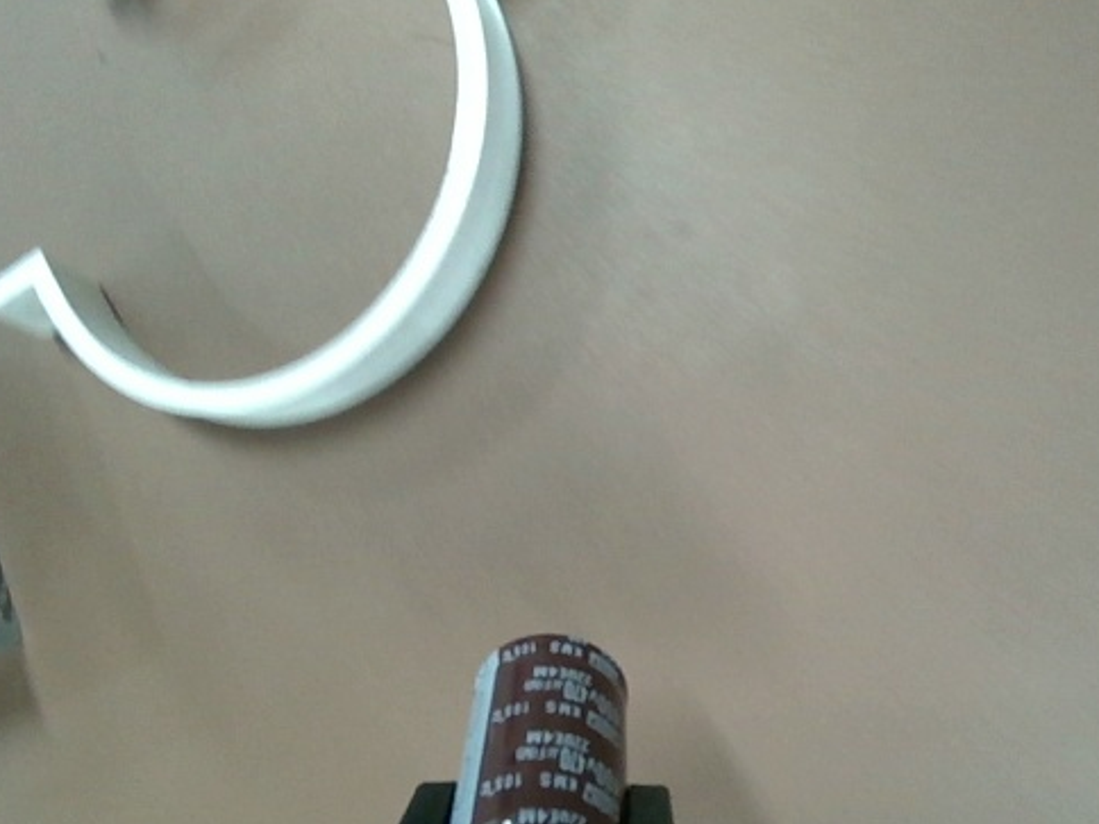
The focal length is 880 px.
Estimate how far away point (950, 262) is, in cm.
21.4
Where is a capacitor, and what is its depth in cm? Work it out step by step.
Position in the image: (539, 786)
Edges: (458, 785), (626, 787)
Span in the image = sqrt((626 - 458)**2 + (787 - 785)**2) = 168 px
Actual span ~ 2.8 cm
Depth = focal length * actual span / span in the image = 880 * 2.8 / 168 = 14.7 cm
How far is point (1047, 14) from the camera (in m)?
0.21
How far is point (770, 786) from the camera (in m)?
0.23
